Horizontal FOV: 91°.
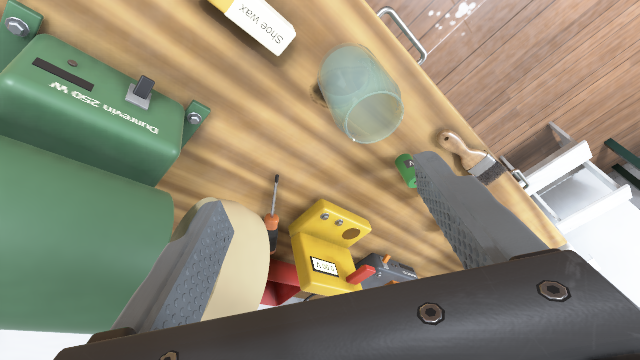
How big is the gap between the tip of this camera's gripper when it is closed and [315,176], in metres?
0.39

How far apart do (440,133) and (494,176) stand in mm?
208

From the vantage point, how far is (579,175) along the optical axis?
2.11m

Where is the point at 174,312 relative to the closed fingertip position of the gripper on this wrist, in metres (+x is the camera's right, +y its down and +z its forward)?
(-0.045, 0.035, -0.053)

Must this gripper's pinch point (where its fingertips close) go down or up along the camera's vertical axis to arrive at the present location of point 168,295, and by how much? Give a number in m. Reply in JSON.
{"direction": "down", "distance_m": 0.029}

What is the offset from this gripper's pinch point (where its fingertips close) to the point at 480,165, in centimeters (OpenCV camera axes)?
(31.1, -3.5, 45.5)

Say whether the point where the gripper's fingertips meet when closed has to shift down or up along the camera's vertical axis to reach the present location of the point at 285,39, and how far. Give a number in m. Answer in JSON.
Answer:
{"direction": "up", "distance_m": 0.160}

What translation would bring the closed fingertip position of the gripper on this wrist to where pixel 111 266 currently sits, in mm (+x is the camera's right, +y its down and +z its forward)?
(-163, 60, 94)

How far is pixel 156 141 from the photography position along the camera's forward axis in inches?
12.51

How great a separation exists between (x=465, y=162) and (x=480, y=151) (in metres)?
0.03

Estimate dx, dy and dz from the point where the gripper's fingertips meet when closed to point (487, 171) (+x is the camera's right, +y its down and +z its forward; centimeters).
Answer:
(33.5, -2.4, 47.5)

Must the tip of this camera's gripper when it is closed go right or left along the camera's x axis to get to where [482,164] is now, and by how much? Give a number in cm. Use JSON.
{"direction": "right", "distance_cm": 31.4}

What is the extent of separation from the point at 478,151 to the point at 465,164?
0.108 ft

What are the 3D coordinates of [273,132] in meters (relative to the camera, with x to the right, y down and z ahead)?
(-0.068, -0.069, 0.459)

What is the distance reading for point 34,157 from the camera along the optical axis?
0.795ft

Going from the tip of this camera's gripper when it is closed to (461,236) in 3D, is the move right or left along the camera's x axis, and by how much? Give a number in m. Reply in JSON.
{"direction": "right", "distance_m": 0.044}

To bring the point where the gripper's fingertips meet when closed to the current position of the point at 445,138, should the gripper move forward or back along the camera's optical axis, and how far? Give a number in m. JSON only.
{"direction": "forward", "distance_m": 0.388}

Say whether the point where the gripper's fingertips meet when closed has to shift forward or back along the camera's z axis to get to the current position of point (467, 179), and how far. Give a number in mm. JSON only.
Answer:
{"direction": "back", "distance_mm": 40}

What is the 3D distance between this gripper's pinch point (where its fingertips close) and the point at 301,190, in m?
0.41

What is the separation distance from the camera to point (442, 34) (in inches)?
53.44
